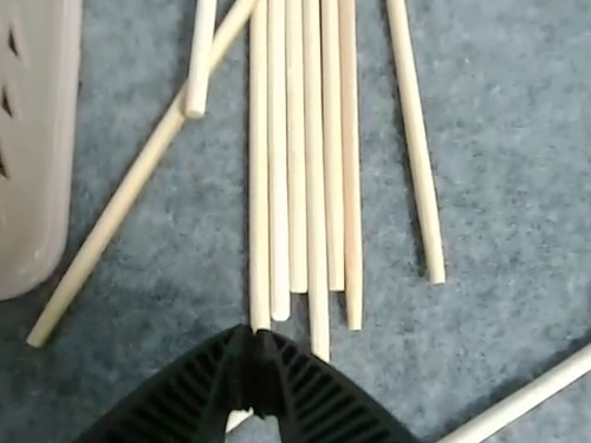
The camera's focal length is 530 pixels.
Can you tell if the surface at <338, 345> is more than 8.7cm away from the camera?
Yes.
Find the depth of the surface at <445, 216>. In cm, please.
15.9cm.
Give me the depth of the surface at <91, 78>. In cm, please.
16.3cm.
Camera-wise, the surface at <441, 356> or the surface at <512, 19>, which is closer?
The surface at <441, 356>.
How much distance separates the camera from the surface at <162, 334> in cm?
14.7cm.
